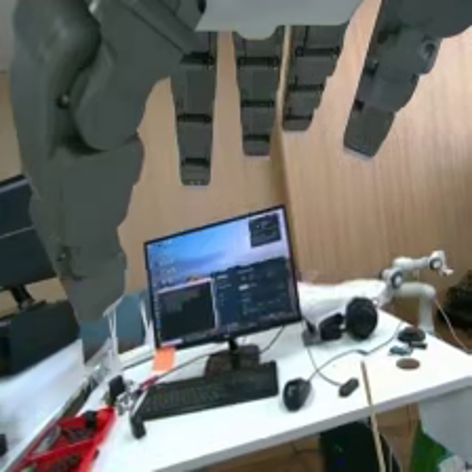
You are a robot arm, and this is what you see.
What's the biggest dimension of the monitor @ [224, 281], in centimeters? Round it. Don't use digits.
fifty-three centimetres
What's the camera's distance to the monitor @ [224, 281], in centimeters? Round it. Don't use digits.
one hundred four centimetres
